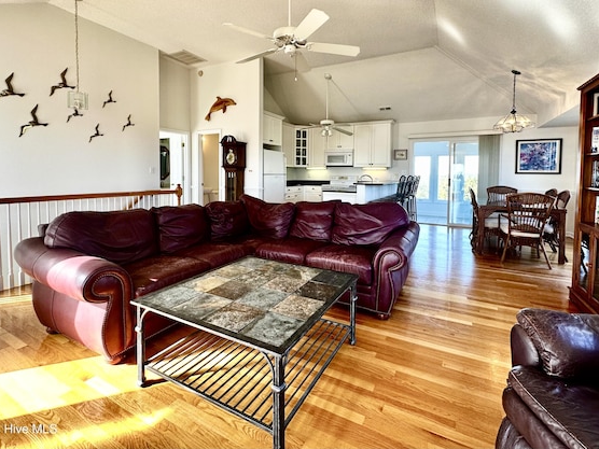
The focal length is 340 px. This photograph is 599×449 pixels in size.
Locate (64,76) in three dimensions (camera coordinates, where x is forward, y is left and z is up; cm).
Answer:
(447, 307, 193)

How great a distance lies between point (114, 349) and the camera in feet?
7.11

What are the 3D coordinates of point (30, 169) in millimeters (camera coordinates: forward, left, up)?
(4219, 3297, 675)

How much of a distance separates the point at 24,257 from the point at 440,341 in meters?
3.08

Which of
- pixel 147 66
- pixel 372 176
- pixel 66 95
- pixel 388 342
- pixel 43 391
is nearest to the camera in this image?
pixel 43 391

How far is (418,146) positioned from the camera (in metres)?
8.17

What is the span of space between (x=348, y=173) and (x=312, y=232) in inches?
209

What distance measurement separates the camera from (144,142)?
18.4ft

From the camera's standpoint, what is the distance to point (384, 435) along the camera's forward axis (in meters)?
1.59

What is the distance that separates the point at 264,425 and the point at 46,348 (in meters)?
1.82

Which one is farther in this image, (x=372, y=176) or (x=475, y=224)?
(x=372, y=176)

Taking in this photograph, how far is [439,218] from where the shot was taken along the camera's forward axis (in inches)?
327

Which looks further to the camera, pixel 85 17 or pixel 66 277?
pixel 85 17

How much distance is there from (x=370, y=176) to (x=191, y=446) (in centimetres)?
768

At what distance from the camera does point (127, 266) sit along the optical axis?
2742 millimetres

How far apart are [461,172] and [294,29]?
635cm

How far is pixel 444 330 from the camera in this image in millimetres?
2685

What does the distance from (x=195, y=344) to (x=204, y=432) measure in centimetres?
85

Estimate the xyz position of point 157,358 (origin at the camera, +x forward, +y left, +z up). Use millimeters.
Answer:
(2198, 912, -862)

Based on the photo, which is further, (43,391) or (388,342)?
(388,342)

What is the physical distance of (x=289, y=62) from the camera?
21.4 feet

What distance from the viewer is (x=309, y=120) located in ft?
28.9

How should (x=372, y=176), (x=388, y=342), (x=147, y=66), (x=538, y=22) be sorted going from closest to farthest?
(x=388, y=342) → (x=538, y=22) → (x=147, y=66) → (x=372, y=176)
